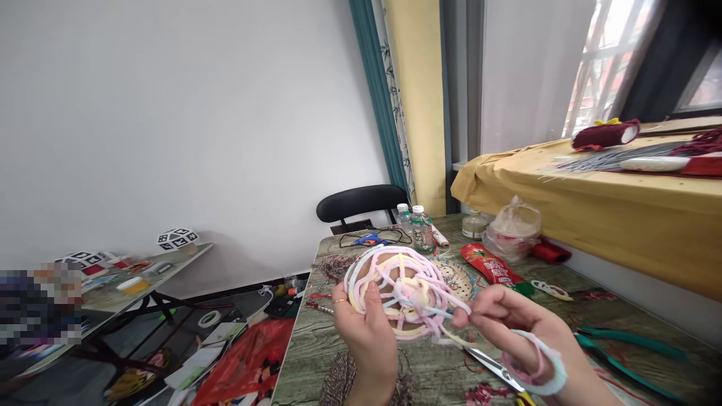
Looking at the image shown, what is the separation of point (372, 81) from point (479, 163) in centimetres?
58.1

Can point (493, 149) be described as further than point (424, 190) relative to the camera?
No

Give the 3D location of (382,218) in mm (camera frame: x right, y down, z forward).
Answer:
(142, 134, 1163)

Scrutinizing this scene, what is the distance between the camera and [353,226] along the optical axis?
112.7 centimetres

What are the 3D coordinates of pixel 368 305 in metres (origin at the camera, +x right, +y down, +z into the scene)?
(0.009, 0.155, 0.204)

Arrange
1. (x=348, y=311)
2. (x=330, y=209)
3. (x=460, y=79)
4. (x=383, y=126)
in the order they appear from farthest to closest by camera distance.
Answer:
(x=330, y=209) > (x=383, y=126) > (x=460, y=79) > (x=348, y=311)

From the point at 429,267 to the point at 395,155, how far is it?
26.95 inches

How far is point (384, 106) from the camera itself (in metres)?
0.695

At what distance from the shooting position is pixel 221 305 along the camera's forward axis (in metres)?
1.262

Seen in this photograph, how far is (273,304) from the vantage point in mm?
1114

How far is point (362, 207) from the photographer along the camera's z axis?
914 mm

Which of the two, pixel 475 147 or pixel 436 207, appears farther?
pixel 436 207

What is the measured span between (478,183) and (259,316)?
155.6cm

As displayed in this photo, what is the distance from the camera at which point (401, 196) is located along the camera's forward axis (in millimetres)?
920

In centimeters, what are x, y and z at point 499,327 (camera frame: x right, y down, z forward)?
(11.7, 13.9, 15.0)

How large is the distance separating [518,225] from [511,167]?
20.3cm

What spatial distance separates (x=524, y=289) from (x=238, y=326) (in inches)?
60.58

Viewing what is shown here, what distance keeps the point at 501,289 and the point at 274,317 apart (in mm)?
1360

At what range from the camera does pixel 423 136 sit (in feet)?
2.012

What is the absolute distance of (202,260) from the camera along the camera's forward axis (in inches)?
46.04

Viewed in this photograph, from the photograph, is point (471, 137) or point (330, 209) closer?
point (471, 137)

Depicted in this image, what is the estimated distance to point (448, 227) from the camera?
726 mm

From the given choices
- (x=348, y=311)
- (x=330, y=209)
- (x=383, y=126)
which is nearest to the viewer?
(x=348, y=311)
